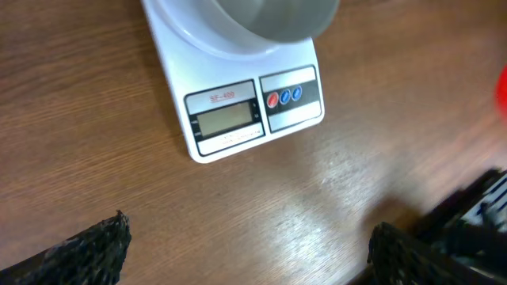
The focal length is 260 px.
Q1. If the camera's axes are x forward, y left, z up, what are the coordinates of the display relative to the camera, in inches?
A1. (9.3, 0.9, 0.9)

